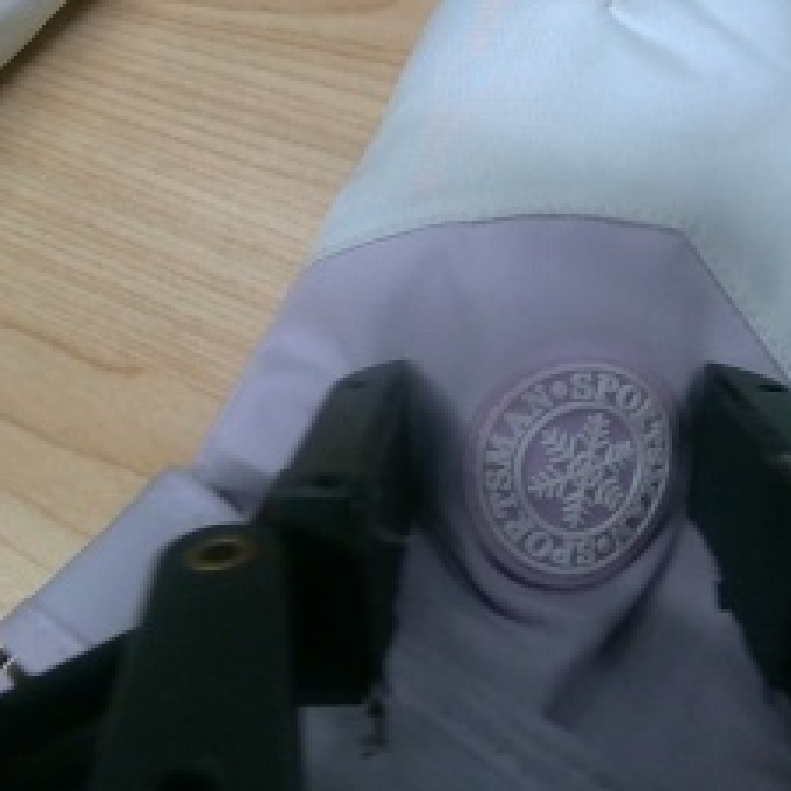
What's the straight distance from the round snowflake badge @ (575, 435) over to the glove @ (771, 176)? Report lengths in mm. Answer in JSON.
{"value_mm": 42}
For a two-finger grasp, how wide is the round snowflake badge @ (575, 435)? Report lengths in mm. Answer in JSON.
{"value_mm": 24}
